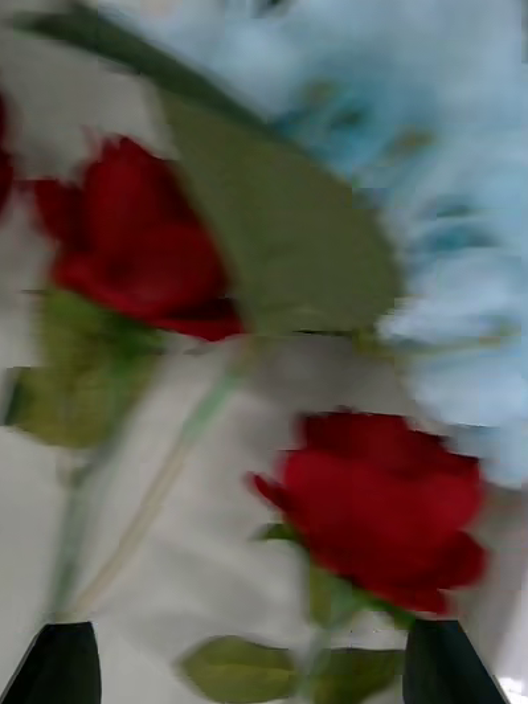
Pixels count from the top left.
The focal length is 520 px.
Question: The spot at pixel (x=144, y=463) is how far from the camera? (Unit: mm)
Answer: The camera is 240 millimetres from the spot at pixel (x=144, y=463).

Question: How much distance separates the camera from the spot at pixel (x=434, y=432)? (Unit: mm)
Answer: About 239 millimetres from the camera.

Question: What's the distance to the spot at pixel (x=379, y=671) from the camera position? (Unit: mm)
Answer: The spot at pixel (x=379, y=671) sits about 244 millimetres away.

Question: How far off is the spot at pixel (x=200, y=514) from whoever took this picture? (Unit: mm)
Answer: 242 millimetres from the camera.

